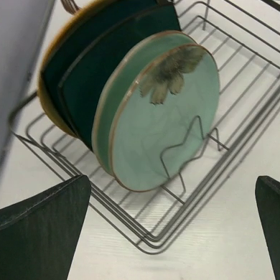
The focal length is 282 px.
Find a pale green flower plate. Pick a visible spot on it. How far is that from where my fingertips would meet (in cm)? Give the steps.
Where the fingertips would meet: at (172, 180), depth: about 14.9 cm
Pale green flower plate: at (164, 115), depth: about 33.0 cm
Ahead = object depth - fingertip depth = 33.0 - 14.9 = 18.1 cm
Right of the fingertips: about -1.5 cm
Down from the fingertips: about -5.5 cm
Distance = sqrt(ahead^2 + right^2 + down^2) = sqrt(18.1^2 + (-1.5)^2 + (-5.5)^2) = 19.0 cm
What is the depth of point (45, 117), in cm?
45.8
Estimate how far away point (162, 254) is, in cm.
38.9
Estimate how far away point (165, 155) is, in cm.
36.7
